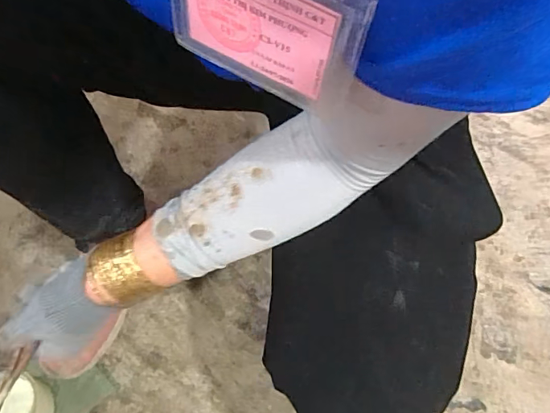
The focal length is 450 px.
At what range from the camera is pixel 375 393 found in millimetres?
322

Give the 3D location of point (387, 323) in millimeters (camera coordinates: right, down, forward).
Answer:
(81, 84, 329)

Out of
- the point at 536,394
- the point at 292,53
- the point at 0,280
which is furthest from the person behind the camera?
the point at 0,280

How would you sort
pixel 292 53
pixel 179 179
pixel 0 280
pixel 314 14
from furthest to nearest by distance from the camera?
pixel 179 179, pixel 0 280, pixel 292 53, pixel 314 14

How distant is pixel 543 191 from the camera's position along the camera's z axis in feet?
2.365

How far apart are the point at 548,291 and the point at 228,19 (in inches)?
23.87

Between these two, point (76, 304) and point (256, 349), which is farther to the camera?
point (256, 349)

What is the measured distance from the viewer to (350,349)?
334 millimetres

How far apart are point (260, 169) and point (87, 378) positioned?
1.240 feet

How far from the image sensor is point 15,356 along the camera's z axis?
384 millimetres

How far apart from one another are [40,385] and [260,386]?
248mm

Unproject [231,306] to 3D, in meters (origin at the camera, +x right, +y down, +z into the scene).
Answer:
(-0.058, 0.128, 0.587)

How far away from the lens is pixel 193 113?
783 millimetres

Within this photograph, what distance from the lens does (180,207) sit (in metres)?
0.331

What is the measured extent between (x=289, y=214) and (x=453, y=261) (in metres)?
0.145

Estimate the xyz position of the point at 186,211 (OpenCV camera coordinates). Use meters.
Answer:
(-0.065, 0.003, 0.327)

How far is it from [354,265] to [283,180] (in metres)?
0.096

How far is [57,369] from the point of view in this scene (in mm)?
511

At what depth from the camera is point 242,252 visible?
32.6 centimetres

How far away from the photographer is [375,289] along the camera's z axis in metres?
0.338

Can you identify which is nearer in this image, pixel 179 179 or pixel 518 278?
pixel 518 278

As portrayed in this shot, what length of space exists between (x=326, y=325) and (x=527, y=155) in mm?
596

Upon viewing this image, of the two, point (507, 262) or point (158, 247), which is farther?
point (507, 262)
